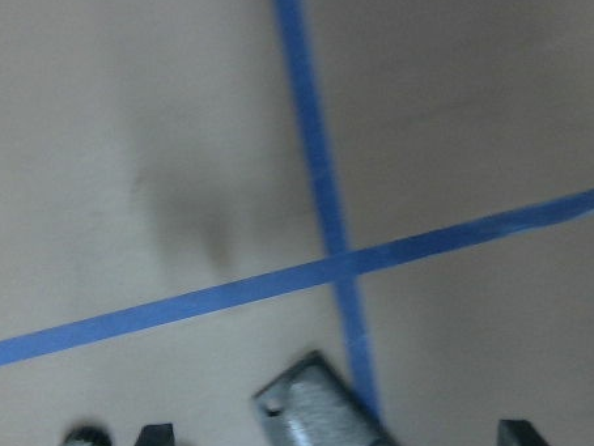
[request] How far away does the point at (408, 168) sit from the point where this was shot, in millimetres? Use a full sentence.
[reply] The point at (408, 168) has a depth from the camera of 276 mm.
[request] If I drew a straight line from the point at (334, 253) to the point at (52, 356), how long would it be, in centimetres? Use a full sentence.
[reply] A straight line from the point at (334, 253) to the point at (52, 356) would be 14.1 cm long.
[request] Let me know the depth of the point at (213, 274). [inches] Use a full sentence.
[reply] The estimated depth of the point at (213, 274) from the camera is 11.0 in.
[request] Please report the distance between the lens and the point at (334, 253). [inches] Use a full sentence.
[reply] The point at (334, 253) is at a depth of 11.0 in.
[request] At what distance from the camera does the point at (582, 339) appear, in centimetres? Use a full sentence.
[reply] From the lens, the point at (582, 339) is about 29.0 cm away.
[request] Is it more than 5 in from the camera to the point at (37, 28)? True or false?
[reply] True
